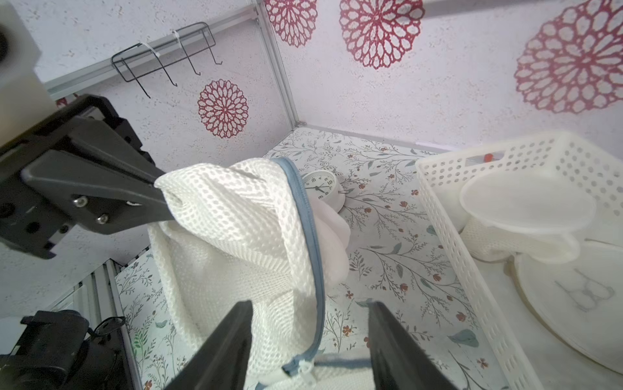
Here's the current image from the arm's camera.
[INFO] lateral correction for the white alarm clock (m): 0.029 to the right
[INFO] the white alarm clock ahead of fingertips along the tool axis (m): 0.392
